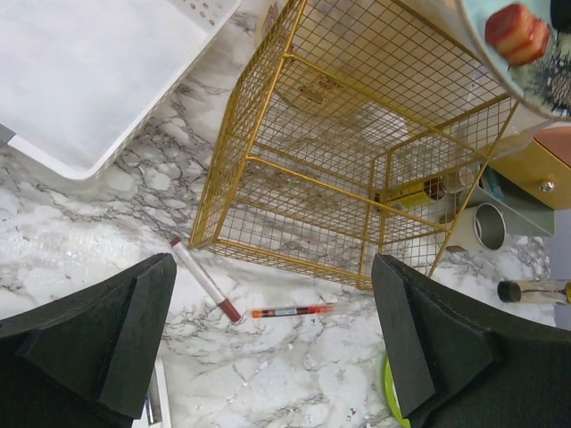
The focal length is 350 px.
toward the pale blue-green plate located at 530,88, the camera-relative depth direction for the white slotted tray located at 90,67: closer
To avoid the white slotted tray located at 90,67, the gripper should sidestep right.
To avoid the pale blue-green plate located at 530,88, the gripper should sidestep left.
